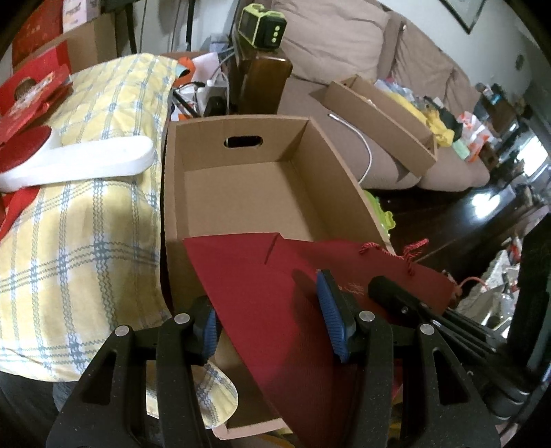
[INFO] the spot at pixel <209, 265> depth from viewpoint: 11.4 cm.
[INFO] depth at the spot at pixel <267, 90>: 34.1 cm.
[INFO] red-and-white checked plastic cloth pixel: Red-and-white checked plastic cloth not found.
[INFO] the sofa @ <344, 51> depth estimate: 57.7 cm.
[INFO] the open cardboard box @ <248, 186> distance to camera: 37.4 cm.
